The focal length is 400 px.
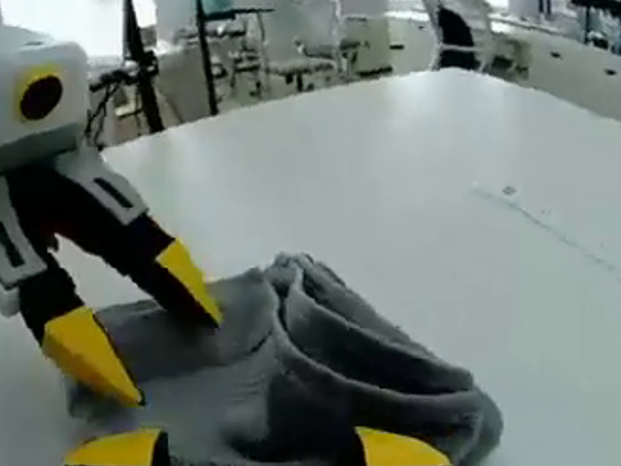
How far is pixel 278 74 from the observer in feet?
9.828

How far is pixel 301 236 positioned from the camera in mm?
350

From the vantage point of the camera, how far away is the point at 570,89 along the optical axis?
208.1 centimetres

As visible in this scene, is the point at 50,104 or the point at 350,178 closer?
the point at 50,104

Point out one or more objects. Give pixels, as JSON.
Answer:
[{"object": "towel", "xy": [323, 419]}]

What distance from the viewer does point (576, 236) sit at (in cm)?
33.5

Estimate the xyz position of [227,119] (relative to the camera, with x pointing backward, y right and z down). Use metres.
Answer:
(-0.663, -0.139, -0.198)

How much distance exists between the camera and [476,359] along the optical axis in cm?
23.1

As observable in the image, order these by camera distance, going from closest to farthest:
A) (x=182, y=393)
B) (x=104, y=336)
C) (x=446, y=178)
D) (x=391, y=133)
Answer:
(x=104, y=336), (x=182, y=393), (x=446, y=178), (x=391, y=133)

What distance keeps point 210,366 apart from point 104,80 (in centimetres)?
61.2

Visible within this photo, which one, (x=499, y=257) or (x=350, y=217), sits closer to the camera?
(x=499, y=257)

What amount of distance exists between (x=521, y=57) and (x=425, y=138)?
103.88 inches

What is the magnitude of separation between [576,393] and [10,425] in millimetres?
366

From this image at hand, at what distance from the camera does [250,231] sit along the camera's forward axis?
361mm

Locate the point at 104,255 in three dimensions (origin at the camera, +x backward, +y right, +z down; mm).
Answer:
(-196, -111, 11)

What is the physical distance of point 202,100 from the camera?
2106mm

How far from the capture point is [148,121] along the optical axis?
0.844 meters

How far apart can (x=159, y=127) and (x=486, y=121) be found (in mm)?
697
